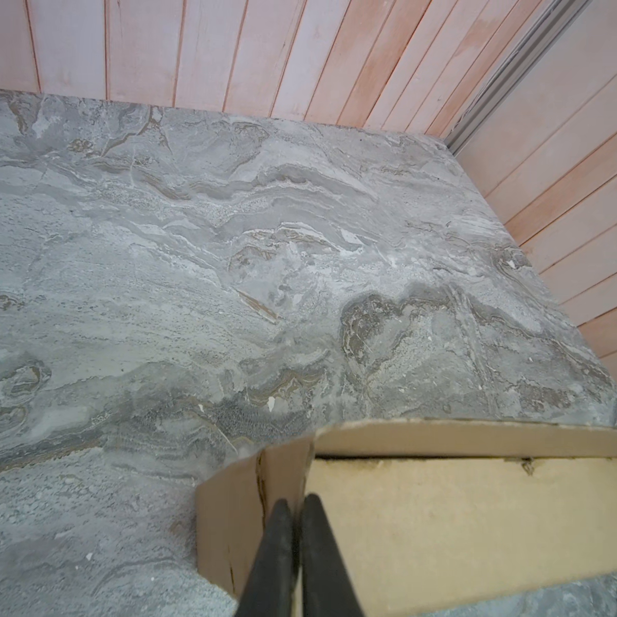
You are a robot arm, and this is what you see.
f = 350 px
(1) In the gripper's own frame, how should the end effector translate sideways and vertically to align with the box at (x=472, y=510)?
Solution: right 7.3 cm, then down 4.1 cm
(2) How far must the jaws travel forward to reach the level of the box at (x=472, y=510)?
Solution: 3.1 cm
